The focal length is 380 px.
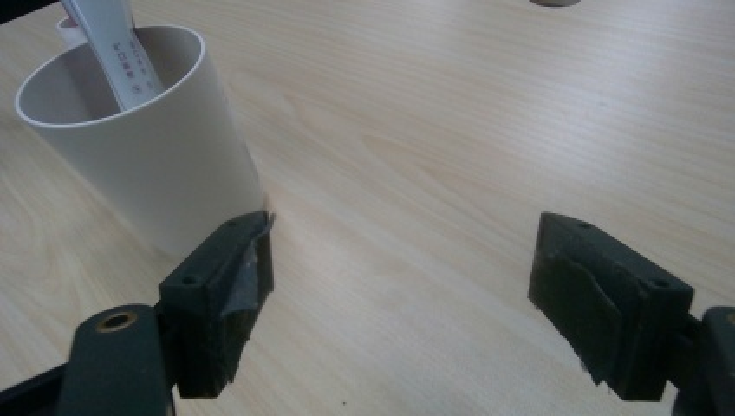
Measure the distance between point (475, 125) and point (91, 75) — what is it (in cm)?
22.2

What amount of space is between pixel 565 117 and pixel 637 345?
0.739 feet

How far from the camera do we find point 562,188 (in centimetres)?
21.8

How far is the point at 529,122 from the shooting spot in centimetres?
25.6

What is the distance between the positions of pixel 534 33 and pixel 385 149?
18.9 cm

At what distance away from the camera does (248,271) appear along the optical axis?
0.275ft

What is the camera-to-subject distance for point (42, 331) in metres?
0.195

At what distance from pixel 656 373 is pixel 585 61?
0.958 ft

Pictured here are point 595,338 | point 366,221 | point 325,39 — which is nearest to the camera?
point 595,338

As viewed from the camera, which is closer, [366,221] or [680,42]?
[366,221]

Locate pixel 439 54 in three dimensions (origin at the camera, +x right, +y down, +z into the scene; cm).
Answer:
(6.2, -13.0, 32.0)

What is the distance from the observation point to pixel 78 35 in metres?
0.180

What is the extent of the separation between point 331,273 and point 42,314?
6.21 inches

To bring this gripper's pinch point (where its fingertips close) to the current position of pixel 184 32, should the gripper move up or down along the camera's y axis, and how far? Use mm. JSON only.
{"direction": "up", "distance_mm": 88}

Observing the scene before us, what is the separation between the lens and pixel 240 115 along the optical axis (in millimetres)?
295

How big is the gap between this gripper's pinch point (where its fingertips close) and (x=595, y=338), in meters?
0.056

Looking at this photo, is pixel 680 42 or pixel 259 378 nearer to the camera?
pixel 259 378

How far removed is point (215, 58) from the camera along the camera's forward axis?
35.7cm

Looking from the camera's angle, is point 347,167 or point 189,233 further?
point 347,167

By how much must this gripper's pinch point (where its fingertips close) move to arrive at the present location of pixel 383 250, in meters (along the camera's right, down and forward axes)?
(0.000, 0.017, 0.092)

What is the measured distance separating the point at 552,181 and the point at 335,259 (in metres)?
0.135

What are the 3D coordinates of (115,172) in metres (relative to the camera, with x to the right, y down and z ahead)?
(-0.105, -0.015, 0.156)

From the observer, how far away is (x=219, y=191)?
0.187 metres

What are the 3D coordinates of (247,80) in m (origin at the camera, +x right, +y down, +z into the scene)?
(-0.104, -0.110, 0.325)

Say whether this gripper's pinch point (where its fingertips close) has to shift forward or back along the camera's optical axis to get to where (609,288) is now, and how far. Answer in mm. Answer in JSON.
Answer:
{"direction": "back", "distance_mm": 39}

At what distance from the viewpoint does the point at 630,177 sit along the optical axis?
219mm

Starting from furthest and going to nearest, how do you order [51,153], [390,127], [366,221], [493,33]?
[493,33] → [51,153] → [390,127] → [366,221]
